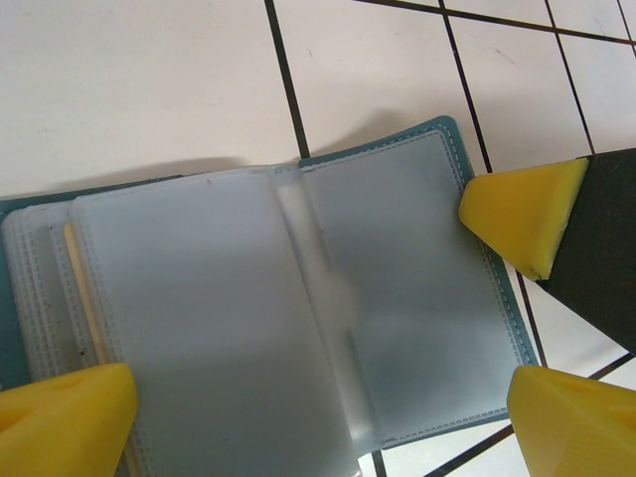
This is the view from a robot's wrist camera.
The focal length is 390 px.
The distance between the lens and point (397, 94) is 17.5 cm.
The depth offset of point (538, 33) relative to point (41, 88) is 12.6 cm.
Out of point (394, 291) and point (620, 351), the one further from the camera is point (620, 351).
The estimated distance from point (41, 88) to point (620, 351) is 28.5 cm.
